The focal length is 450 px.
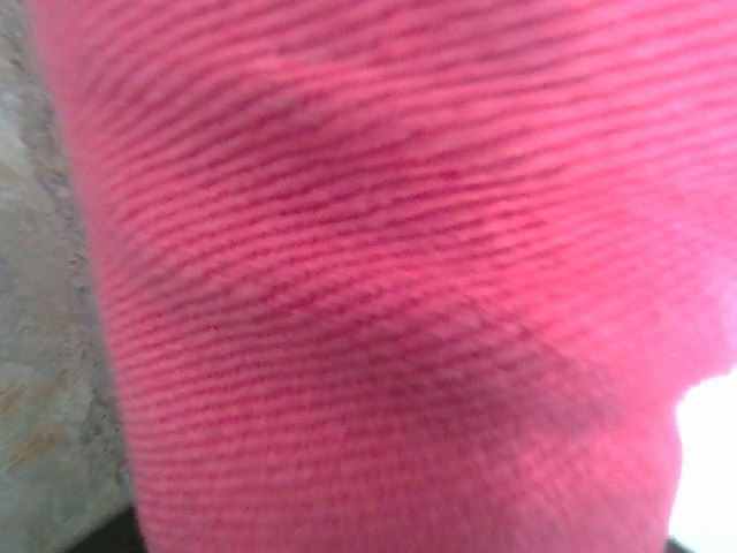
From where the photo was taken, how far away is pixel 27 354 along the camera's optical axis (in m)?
0.073

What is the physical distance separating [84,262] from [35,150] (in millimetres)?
20

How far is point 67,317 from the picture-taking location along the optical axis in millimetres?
78

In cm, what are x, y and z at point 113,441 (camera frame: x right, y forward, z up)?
(-4.9, 8.6, -3.1)

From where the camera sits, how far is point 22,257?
72mm

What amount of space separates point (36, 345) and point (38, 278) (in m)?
0.011

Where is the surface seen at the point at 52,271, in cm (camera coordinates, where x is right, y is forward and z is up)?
(-5.3, 7.6, 0.2)

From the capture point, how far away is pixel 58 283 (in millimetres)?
77

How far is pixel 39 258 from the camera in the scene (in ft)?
0.243

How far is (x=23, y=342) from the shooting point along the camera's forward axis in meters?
0.073

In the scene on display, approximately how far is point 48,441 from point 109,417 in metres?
0.010

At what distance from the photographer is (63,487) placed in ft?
0.260

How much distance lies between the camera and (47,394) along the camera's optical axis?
3.00 inches

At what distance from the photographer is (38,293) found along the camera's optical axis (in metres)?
0.074

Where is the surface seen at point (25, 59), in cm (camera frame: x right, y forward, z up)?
(-5.4, 7.1, 3.5)
